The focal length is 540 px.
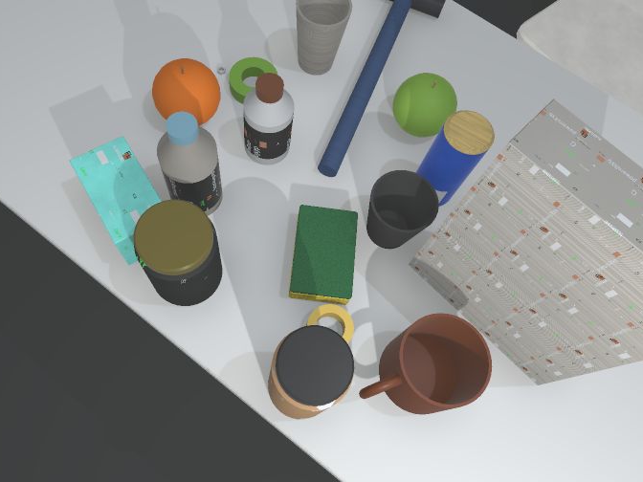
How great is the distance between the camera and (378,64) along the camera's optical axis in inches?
28.26

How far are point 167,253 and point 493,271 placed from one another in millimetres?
305

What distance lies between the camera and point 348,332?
587 millimetres

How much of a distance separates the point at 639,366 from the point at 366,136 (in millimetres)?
416

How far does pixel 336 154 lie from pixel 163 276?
0.27 m

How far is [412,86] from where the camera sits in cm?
65.8

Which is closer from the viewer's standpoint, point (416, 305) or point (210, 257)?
point (210, 257)

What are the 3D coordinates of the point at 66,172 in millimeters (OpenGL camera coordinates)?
(-308, 83, -636)

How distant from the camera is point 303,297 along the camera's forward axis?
0.60m

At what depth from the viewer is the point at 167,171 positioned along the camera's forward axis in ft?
1.77

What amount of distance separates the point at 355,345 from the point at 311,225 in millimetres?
143

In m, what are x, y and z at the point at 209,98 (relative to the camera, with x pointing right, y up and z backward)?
(-0.133, 0.168, -0.630)

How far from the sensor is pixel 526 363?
1.950 ft

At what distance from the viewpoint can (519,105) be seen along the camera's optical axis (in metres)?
0.75

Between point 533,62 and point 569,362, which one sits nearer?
point 569,362

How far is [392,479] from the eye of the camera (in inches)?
21.89

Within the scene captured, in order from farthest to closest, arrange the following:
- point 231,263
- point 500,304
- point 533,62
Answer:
point 533,62
point 231,263
point 500,304
